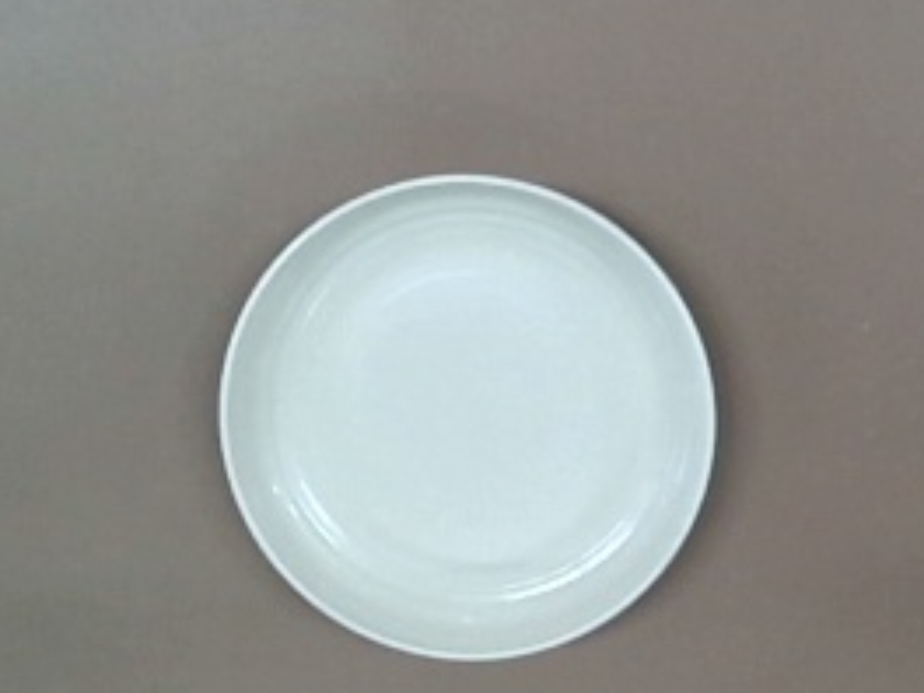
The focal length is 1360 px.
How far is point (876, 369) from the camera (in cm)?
55.8
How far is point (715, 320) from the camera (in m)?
0.556
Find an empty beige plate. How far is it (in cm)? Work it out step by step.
Position in the image: (467, 421)
Endpoints: (218, 418), (719, 418)
Size in the image = 719 - 218 = 501 px
Actual size ≈ 20.1 cm
Distance = focal length × actual size / size in the image = 1360 × 20.1 / 501 = 54.6 cm
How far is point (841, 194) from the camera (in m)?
0.548
